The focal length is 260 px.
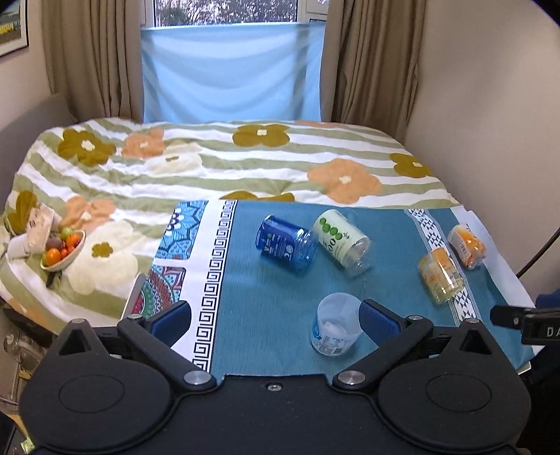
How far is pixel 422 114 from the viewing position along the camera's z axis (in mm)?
1194

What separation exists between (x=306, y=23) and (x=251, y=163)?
103.0 centimetres

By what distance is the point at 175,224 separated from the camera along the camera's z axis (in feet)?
1.627

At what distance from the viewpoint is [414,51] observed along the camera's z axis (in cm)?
104.3

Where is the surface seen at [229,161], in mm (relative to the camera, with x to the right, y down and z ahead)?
(-184, -329, 1013)

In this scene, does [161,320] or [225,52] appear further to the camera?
[225,52]

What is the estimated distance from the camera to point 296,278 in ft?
1.381

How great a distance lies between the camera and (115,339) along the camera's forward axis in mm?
81

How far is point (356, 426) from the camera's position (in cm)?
4.4

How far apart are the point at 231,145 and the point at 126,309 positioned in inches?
36.90

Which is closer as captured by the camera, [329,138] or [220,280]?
[220,280]

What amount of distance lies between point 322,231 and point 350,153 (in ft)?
2.663

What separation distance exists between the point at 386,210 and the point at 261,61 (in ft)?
4.263

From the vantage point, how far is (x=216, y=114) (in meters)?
1.503

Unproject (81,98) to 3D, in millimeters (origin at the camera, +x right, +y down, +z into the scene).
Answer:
(-1197, -897, 1091)

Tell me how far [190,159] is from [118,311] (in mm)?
678

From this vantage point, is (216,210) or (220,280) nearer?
(220,280)

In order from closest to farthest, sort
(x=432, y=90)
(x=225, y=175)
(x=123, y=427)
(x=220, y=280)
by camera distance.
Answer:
(x=123, y=427) < (x=220, y=280) < (x=225, y=175) < (x=432, y=90)

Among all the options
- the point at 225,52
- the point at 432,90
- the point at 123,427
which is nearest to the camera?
the point at 123,427

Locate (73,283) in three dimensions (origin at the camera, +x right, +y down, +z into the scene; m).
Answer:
(-0.597, 0.119, 0.598)

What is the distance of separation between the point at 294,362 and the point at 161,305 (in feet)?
0.717

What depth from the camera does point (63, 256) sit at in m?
0.625

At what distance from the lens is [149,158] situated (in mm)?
1053
